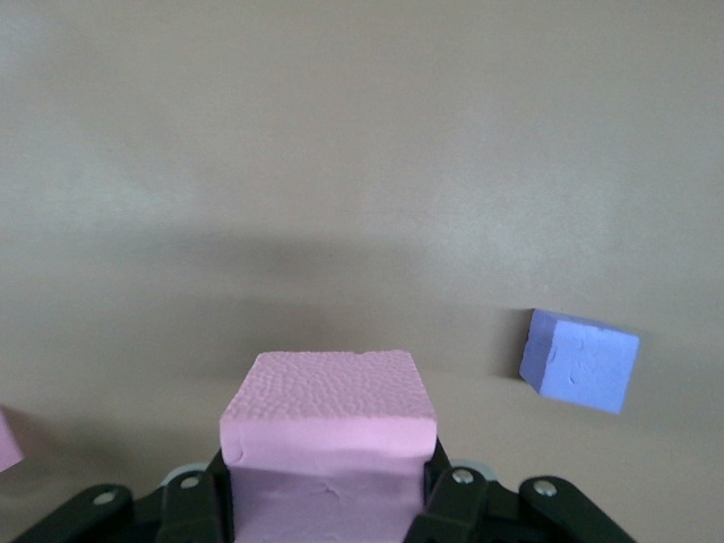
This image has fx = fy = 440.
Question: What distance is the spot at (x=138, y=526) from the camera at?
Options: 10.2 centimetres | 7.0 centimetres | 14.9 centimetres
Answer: 10.2 centimetres

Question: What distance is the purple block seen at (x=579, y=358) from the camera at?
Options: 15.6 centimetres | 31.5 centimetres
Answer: 31.5 centimetres

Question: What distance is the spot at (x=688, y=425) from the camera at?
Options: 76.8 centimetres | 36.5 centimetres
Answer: 36.5 centimetres

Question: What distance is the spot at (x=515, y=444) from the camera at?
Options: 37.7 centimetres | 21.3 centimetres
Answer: 37.7 centimetres

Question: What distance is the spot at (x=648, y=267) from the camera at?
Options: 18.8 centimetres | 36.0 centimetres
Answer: 36.0 centimetres

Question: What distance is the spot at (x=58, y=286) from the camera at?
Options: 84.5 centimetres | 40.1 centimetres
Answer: 40.1 centimetres

